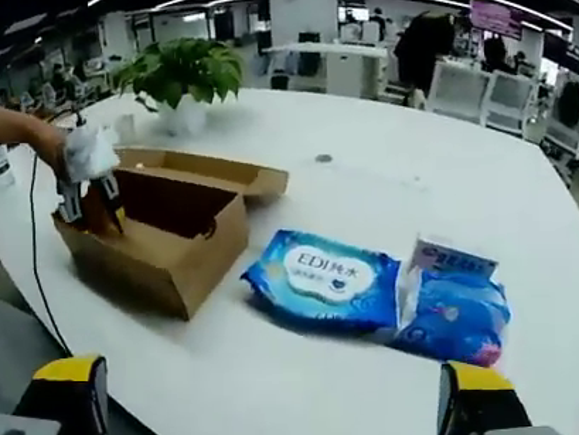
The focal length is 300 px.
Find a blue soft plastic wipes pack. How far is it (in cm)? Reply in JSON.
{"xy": [322, 284], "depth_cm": 33.3}
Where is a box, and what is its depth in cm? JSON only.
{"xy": [167, 221], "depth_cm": 49.1}
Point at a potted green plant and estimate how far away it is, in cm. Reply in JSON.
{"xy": [183, 72], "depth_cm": 70.3}
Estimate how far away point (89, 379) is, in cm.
7.7
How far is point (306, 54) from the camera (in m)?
4.312
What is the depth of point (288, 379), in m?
0.278
